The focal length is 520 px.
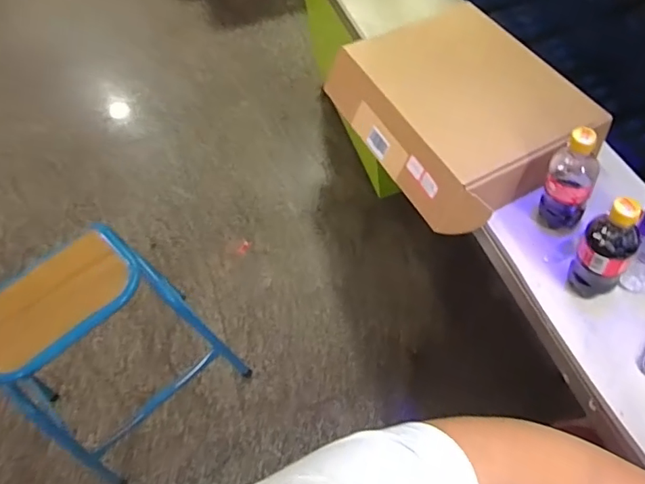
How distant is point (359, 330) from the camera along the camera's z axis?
1437 millimetres

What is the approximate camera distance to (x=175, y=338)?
1.535 meters

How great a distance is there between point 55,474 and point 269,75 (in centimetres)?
155.4

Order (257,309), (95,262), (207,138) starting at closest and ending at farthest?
(95,262), (257,309), (207,138)

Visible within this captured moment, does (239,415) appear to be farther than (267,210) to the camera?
No

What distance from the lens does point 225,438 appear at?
1.377 m

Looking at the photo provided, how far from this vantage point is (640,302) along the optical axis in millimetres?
607

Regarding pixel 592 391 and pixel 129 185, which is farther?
pixel 129 185

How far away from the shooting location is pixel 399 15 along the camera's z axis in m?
1.056

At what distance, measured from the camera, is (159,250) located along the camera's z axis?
173.5 centimetres

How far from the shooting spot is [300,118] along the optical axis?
77.91 inches

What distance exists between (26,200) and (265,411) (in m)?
1.143

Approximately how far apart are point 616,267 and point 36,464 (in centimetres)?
142.9

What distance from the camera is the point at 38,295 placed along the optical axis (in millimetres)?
1081

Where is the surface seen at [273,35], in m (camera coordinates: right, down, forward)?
(-0.206, -0.917, 2.338)

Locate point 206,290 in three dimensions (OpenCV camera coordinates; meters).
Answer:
(-0.336, 0.144, 1.620)

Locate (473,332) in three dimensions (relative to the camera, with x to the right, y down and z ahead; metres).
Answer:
(0.403, 0.240, 1.341)

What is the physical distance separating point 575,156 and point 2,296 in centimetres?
106.3

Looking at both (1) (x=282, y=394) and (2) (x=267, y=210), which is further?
(2) (x=267, y=210)

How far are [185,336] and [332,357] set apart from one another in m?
0.424

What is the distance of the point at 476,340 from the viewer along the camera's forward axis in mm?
1330

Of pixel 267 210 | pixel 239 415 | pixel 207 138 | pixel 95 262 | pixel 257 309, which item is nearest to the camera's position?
pixel 95 262

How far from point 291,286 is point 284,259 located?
0.094 metres
